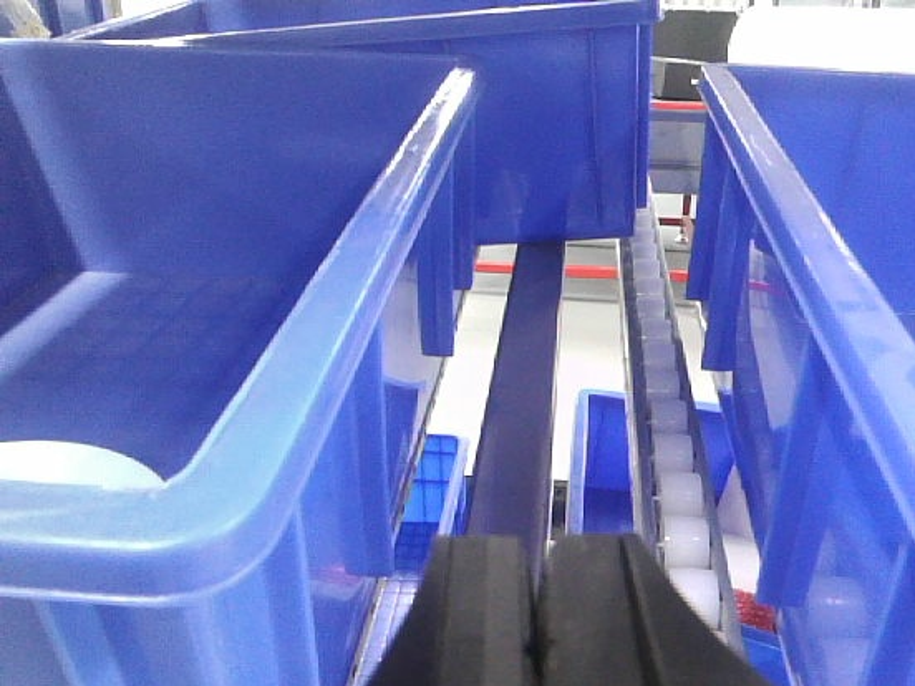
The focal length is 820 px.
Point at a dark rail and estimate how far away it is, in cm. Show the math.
Position in the image: (518, 400)
Edge pixels: (488, 393), (554, 403)
Span in pixels = sqrt((554 - 488)^2 + (403 - 393)^2) = 67 px
Actual span: about 4.0 cm
Distance = focal length * actual span / span in pixels = 820 * 4.0 / 67 = 49.0 cm
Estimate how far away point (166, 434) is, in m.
0.459
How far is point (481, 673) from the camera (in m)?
0.083
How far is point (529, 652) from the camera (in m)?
0.089
